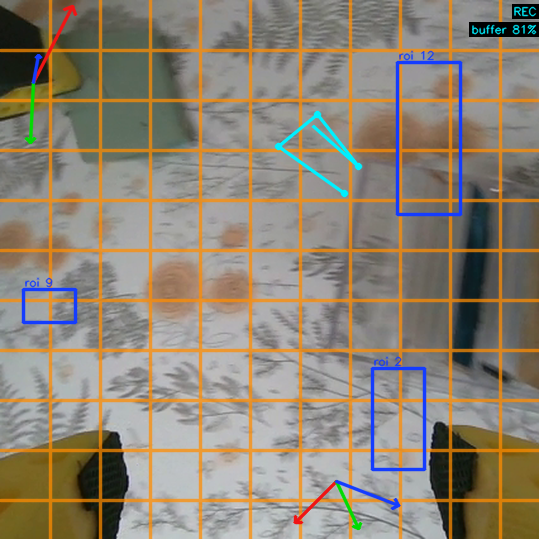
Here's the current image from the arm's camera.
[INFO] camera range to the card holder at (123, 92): 34.8 cm
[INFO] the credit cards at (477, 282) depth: 22.5 cm
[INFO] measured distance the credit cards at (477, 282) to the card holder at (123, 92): 26.8 cm
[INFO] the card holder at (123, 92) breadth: 8.2 cm
